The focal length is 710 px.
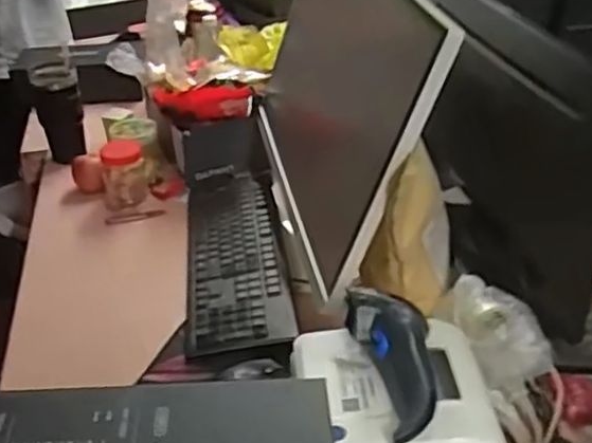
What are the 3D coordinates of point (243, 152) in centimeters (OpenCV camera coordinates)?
(-9.4, -11.8, 125.1)

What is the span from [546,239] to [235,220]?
476 millimetres

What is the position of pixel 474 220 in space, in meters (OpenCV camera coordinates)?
(0.238, 0.000, 0.983)

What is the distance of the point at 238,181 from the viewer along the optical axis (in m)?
1.259

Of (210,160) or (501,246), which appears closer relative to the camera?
(501,246)

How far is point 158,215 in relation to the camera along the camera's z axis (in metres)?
1.193

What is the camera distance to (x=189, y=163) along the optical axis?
49.70 inches

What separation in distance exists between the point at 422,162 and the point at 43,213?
0.758 m

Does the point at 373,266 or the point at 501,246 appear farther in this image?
the point at 501,246

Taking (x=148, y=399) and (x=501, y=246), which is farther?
(x=501, y=246)

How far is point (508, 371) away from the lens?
827 mm

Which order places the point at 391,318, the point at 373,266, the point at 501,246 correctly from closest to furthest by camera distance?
1. the point at 391,318
2. the point at 373,266
3. the point at 501,246

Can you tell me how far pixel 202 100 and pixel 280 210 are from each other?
0.848 feet

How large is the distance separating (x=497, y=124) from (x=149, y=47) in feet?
3.866

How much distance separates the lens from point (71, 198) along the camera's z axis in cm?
122.5

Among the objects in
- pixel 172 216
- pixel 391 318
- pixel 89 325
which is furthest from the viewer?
pixel 172 216

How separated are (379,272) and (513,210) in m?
0.190

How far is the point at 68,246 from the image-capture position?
1152mm

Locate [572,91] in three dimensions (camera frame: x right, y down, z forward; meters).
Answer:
(0.277, -0.130, 0.761)

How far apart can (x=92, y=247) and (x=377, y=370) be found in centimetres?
61.4

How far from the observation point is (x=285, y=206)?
1.082m

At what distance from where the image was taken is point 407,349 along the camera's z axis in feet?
2.241

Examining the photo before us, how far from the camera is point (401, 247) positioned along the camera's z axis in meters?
0.790
